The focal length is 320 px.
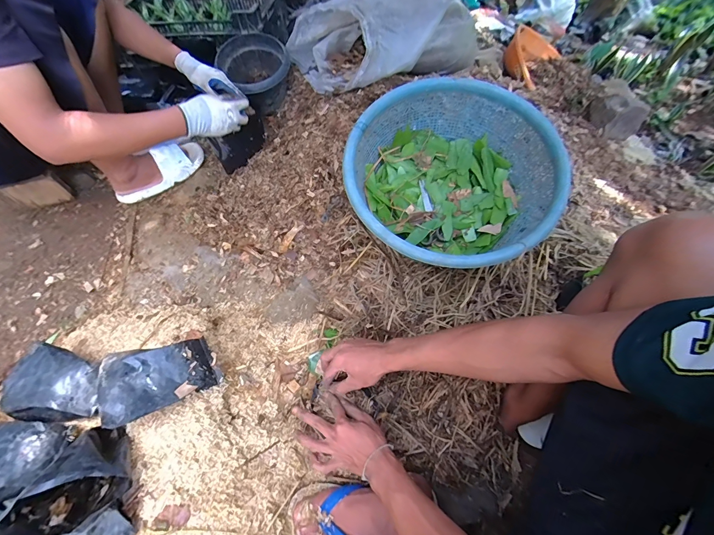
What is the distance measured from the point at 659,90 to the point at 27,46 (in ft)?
9.733

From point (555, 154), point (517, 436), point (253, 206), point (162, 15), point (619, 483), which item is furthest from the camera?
point (162, 15)

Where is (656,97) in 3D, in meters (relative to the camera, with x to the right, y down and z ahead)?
(1.856, -1.059, 1.977)

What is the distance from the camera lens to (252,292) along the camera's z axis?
0.803 meters

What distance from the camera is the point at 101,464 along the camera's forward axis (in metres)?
0.425

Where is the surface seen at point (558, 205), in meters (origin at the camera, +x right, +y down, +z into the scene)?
(0.317, -0.097, 0.500)

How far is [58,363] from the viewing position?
570mm

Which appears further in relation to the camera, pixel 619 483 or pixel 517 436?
pixel 517 436

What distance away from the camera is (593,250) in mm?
773

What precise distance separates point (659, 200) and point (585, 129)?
384 mm

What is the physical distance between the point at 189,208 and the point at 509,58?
57.07 inches

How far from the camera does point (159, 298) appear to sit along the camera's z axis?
790mm

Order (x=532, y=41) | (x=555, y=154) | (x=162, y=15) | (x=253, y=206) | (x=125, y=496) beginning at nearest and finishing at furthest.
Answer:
(x=125, y=496) → (x=555, y=154) → (x=253, y=206) → (x=162, y=15) → (x=532, y=41)

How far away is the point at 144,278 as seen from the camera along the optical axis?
81.3cm

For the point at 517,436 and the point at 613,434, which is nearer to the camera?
the point at 613,434

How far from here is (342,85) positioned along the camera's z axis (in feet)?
3.151

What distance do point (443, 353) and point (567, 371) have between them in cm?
15.2

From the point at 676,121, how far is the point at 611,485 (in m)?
2.639

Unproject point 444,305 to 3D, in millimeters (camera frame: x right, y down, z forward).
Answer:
(173, 76, 631)

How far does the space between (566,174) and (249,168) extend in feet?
2.599

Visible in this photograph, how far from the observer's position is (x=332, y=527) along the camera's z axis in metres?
0.525

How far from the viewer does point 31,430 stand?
1.720ft

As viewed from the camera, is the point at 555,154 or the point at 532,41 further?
the point at 532,41
